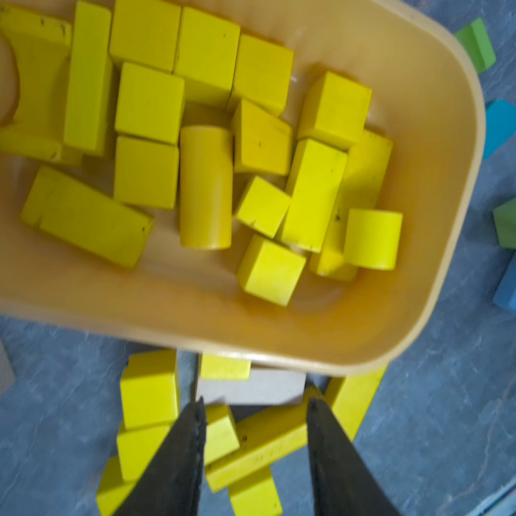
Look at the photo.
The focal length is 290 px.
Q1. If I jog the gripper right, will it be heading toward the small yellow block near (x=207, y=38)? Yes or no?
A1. No.

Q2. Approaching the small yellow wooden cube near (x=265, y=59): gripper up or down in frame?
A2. up

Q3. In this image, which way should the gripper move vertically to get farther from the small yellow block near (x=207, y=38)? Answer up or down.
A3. down

